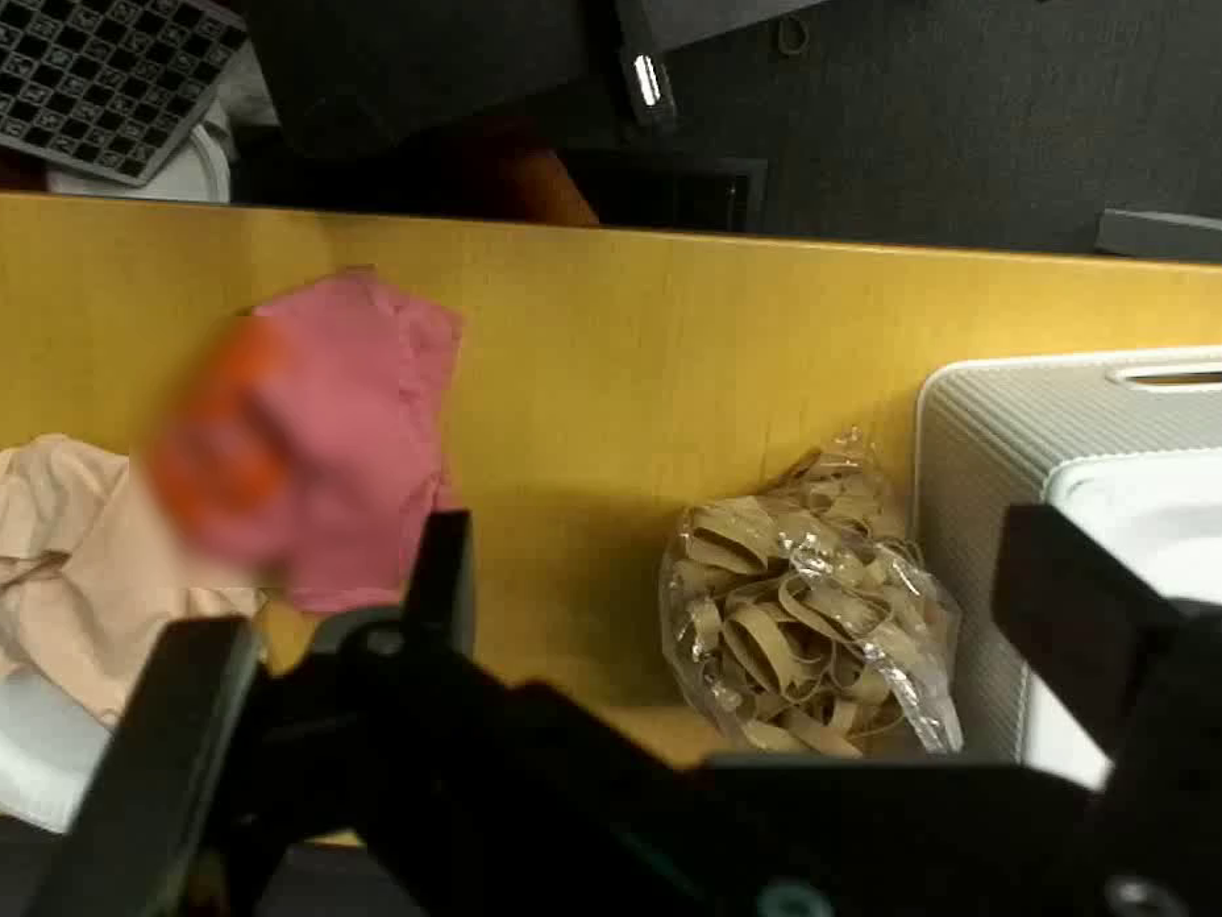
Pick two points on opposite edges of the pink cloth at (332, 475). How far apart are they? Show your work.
True size: about 20.7 cm
Edges: (293, 603), (391, 288)
Apparent size = sqrt((391 - 293)^2 + (603 - 288)^2) = 330 px
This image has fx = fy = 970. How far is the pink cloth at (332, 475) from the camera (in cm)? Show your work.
Distance = focal length * true size / apparent size = 970 * 20.7 / 330 = 60.8 cm
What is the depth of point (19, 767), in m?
0.693
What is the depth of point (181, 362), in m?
0.612
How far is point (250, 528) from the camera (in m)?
0.587
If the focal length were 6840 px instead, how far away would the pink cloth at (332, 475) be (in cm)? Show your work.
Distance = focal length * true size / apparent size = 6840 * 20.7 / 330 = 429.1 cm
